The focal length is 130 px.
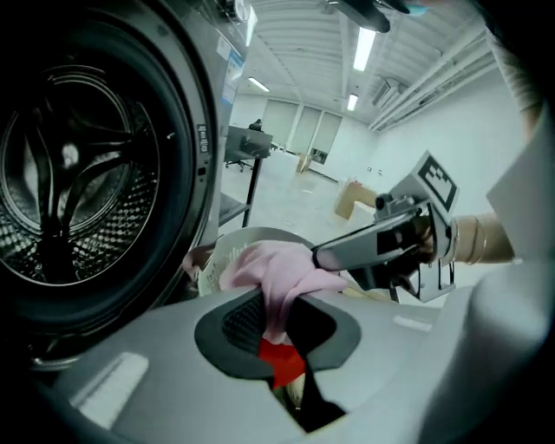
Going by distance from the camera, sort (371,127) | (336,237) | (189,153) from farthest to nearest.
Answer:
(371,127), (336,237), (189,153)

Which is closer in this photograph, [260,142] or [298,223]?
[260,142]

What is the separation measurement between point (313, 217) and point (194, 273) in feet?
6.088

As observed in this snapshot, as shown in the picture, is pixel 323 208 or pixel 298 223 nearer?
pixel 298 223

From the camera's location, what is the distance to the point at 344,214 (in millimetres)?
2179

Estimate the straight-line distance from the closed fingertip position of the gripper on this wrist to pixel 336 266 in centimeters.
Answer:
5.2

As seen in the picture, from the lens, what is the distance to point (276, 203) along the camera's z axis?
1.954 meters

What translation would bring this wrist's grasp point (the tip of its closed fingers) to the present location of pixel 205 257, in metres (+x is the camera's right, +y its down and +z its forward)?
(-0.181, 0.040, 0.186)

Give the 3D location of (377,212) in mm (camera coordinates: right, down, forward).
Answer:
(143, -11, 154)

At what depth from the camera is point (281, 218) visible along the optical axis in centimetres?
163.8

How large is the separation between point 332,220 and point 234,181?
6.030 ft

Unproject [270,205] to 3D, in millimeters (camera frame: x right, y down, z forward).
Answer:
(-54, -211, 1871)

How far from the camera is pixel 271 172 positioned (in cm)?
303.1

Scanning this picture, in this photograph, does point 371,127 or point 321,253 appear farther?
point 371,127

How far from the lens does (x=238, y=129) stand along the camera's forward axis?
0.468 meters

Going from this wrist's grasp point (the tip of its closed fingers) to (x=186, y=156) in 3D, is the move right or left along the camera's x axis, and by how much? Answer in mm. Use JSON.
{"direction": "left", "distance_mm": 161}

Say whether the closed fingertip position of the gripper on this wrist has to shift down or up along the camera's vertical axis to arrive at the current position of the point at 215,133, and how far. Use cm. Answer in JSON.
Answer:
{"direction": "up", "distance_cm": 22.1}

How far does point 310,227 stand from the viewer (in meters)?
1.662

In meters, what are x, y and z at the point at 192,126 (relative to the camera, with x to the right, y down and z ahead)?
(-0.136, -0.155, 0.167)

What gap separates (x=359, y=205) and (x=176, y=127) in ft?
7.124

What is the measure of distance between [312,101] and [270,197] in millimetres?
4676

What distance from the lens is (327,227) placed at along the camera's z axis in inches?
70.23

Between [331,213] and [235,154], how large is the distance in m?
2.066

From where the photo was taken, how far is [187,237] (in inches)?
10.88

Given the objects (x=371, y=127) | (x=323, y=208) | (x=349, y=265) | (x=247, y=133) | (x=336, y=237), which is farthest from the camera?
(x=371, y=127)

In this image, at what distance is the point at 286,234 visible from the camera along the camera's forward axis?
0.422 m

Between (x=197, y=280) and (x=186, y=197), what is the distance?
0.164 m
